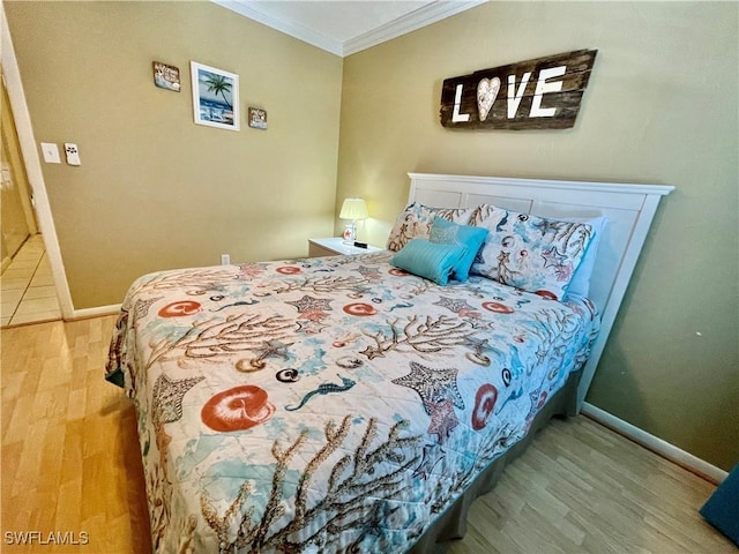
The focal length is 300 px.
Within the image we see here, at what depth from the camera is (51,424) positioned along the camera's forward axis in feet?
4.46

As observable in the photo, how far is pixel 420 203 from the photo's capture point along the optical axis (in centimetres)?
248

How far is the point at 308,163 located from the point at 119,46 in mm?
1570

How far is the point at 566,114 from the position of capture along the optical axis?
1.70 metres

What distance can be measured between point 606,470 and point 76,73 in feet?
12.3

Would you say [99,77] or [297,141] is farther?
[297,141]

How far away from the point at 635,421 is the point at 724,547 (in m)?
0.56

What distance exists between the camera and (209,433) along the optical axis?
59 centimetres

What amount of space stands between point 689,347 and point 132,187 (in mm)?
3580

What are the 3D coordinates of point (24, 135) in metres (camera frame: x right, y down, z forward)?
(-2.12, -0.87, 1.83)

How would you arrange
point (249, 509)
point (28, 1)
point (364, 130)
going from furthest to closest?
point (364, 130) > point (28, 1) > point (249, 509)

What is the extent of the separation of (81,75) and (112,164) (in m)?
0.54

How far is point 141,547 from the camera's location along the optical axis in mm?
959

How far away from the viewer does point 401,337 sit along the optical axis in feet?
3.28

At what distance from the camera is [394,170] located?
2740 mm

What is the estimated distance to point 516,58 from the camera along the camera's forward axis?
6.16 feet

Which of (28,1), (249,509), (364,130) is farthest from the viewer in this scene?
(364,130)

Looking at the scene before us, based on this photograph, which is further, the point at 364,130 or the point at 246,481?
the point at 364,130

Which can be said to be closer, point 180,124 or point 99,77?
point 99,77

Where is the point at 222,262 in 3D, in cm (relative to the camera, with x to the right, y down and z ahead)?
(-141, -14, 286)

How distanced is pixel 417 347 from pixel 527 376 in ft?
1.37

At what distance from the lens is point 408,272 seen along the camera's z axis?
172 cm

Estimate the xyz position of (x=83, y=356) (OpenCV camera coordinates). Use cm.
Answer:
(-176, 49, 183)
